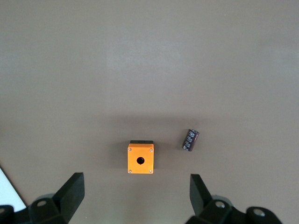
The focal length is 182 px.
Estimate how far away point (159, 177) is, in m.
0.577
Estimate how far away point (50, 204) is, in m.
0.106
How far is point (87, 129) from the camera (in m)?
0.551
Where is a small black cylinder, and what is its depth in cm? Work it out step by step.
Pixel: (190, 140)
Endpoints: (186, 150), (194, 130)
Span in the image = √((194 − 186)² + (150 − 130)²) = 22 px
Actual span ≈ 6.5 cm
Depth = focal length × actual span ÷ span in the image = 182 × 6.5 ÷ 22 = 53.8 cm
